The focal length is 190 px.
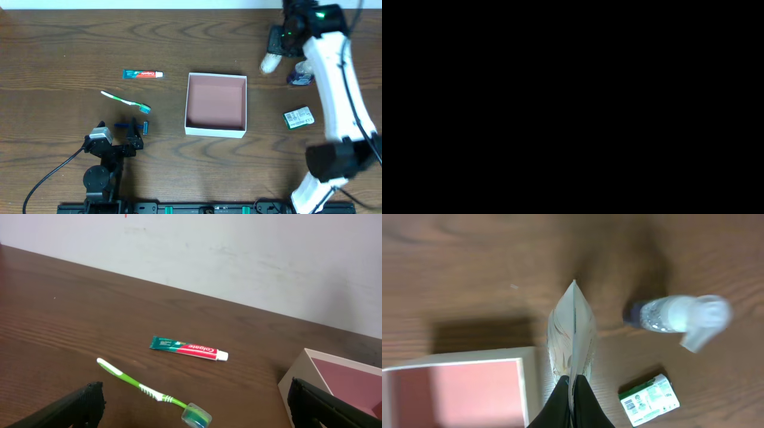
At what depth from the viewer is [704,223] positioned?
0.332 m

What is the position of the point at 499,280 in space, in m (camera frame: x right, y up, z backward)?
(-0.125, 0.070, -0.338)

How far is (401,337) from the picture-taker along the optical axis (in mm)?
344

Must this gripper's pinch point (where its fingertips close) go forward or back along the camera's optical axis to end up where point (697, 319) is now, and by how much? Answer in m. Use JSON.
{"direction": "forward", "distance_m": 0.088}

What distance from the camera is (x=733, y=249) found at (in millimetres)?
333

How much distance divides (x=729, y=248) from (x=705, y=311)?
244mm

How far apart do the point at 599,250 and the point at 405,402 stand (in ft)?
1.266

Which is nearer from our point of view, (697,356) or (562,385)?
(562,385)

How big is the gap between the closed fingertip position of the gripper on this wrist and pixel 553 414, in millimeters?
33

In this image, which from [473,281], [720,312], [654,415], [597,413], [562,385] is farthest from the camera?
[473,281]

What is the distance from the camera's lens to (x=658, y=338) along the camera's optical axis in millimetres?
340

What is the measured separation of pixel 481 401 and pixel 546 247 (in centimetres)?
29.7

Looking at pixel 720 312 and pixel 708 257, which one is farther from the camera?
pixel 708 257

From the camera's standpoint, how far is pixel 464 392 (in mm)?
345

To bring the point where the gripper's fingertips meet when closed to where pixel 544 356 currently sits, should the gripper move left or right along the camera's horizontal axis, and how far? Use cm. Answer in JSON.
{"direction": "left", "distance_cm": 4.7}

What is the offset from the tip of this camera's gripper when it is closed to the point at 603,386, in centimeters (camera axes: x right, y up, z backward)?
(5.8, -8.4, -24.9)

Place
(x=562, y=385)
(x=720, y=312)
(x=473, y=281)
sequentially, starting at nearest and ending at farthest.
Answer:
(x=562, y=385) < (x=720, y=312) < (x=473, y=281)

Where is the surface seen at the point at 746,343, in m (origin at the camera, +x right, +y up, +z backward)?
(0.309, -0.041, -0.339)

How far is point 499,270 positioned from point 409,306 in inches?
6.93

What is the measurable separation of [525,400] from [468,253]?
266 mm

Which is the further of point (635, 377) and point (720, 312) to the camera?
point (635, 377)

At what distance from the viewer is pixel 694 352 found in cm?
34.0

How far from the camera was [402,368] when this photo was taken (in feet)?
0.837

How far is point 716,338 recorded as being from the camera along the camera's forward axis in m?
0.339

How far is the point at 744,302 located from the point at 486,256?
1.502ft

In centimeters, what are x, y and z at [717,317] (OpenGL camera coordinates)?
(13.4, 0.3, -17.7)

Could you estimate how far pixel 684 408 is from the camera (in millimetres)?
344
